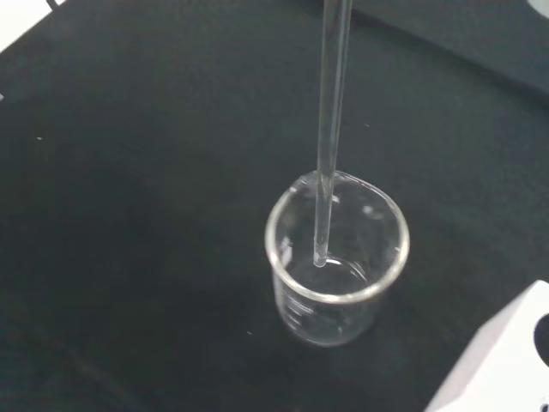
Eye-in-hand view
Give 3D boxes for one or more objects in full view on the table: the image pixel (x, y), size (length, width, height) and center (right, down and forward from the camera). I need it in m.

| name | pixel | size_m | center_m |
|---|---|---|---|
| clear glass beaker | [330, 305] | [0.069, 0.068, 0.099] | [0.031, 0.038, 0.298] |

